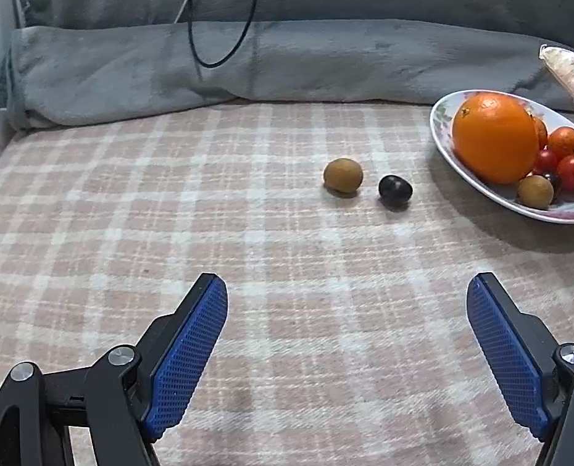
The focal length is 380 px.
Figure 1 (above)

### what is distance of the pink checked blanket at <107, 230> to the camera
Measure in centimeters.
24.6

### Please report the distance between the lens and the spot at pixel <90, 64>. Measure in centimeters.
31.5

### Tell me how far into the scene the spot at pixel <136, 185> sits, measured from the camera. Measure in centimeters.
27.6

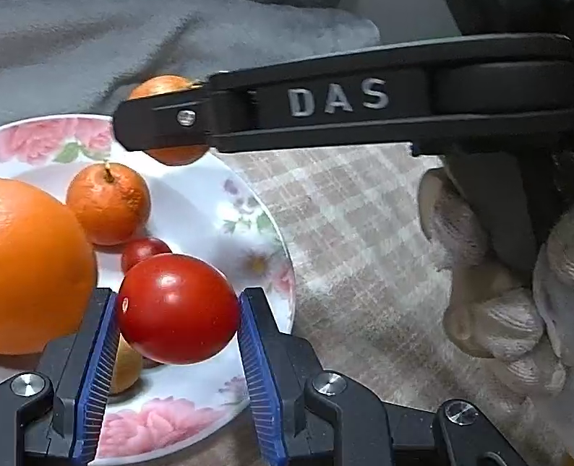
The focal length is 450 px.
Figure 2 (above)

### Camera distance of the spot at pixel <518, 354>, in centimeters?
12.4

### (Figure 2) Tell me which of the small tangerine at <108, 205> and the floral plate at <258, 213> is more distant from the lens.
floral plate

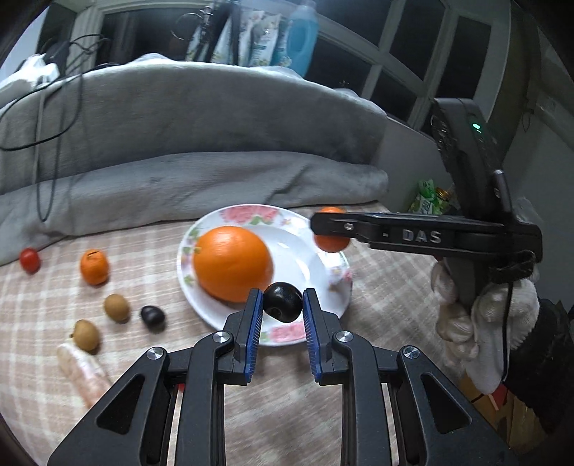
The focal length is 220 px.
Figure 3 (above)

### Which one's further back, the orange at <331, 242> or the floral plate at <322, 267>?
floral plate

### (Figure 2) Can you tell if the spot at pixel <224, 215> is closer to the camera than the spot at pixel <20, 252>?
No.

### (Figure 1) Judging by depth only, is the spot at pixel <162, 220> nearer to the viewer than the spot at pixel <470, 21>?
Yes.

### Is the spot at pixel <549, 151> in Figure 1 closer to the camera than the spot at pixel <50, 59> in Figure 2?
No.

